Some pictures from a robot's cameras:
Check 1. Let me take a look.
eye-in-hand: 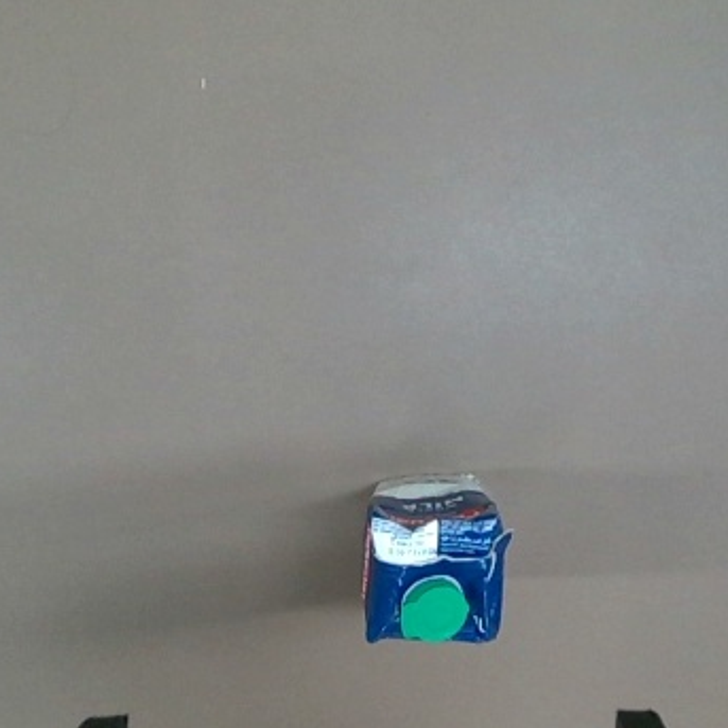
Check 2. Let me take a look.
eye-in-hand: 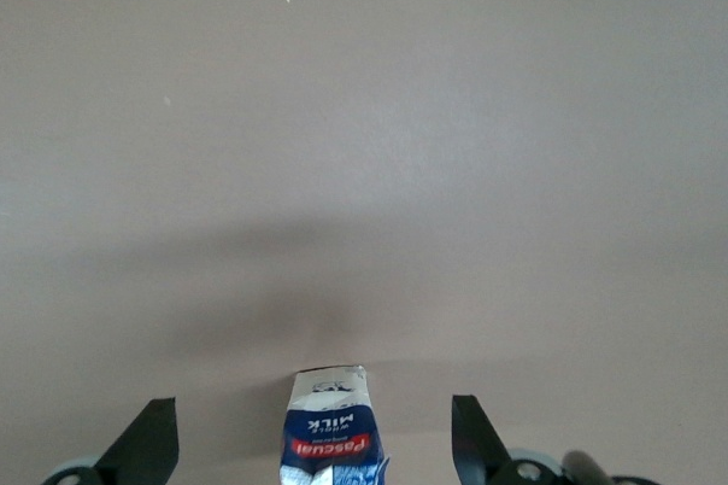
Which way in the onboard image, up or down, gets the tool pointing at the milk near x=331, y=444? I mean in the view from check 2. Should be down.
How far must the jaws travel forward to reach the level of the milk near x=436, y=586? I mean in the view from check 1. The milk near x=436, y=586: 237 mm.
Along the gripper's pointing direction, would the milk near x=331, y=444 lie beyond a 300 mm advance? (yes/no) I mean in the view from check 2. No.
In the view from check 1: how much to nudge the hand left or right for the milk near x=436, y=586 My estimate is 17 mm to the right.
